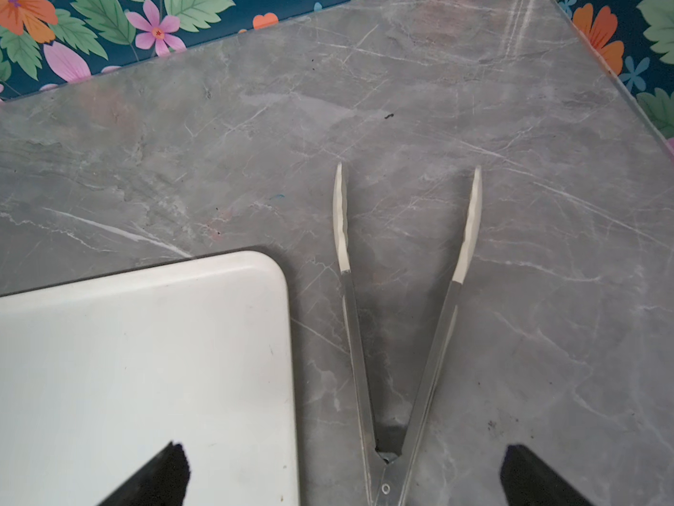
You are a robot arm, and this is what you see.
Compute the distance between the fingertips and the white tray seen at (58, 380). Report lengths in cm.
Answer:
Approximately 26.4 cm.
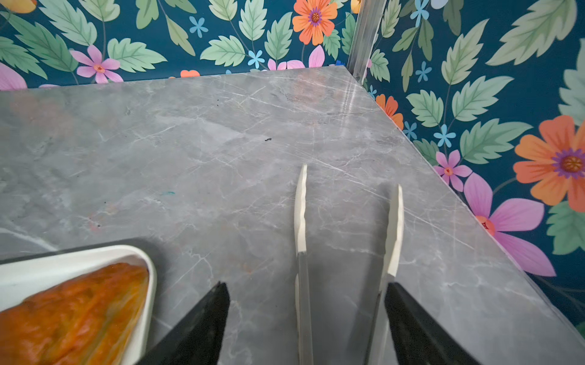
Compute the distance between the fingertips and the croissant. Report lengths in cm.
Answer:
Approximately 13.8 cm.
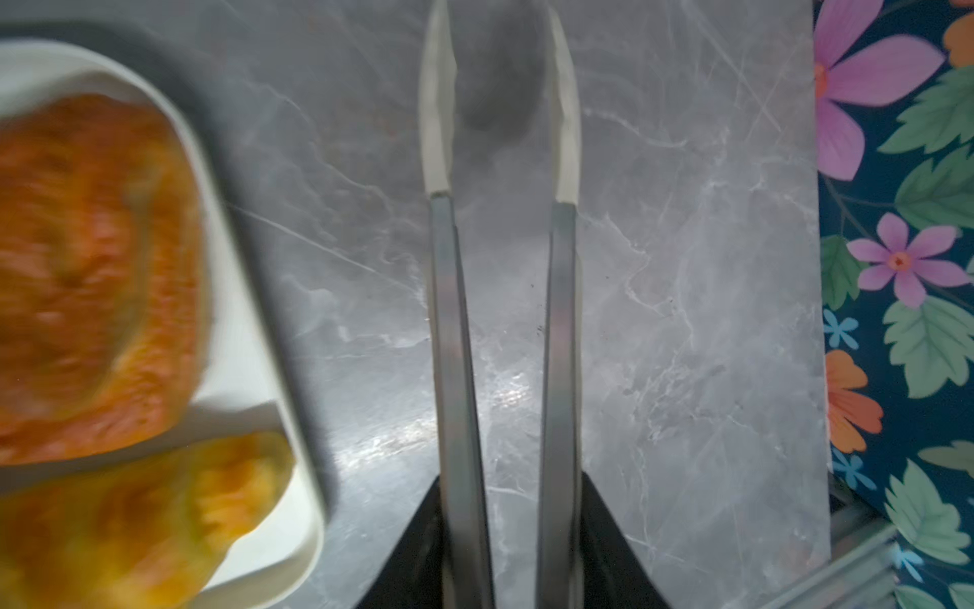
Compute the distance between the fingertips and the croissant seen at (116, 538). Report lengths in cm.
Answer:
Approximately 14.0 cm.
